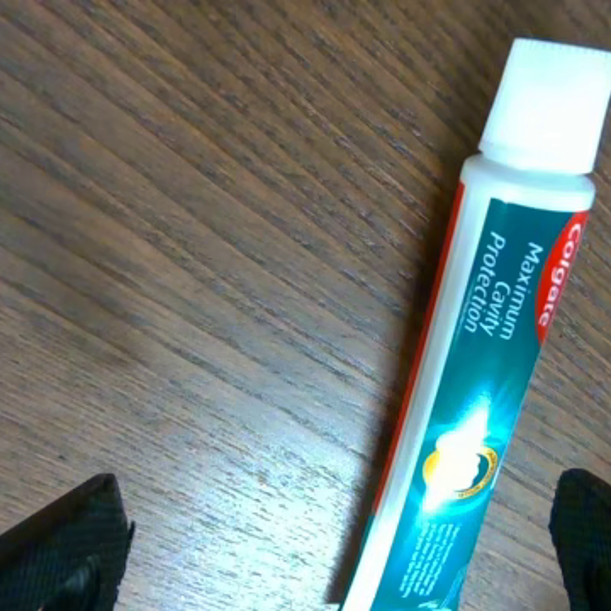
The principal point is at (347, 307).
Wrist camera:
- From the gripper's fingertips, what is the position of the tube, in m? Axes: x forward, y left, z up.
= [-0.007, -0.029, 0.051]
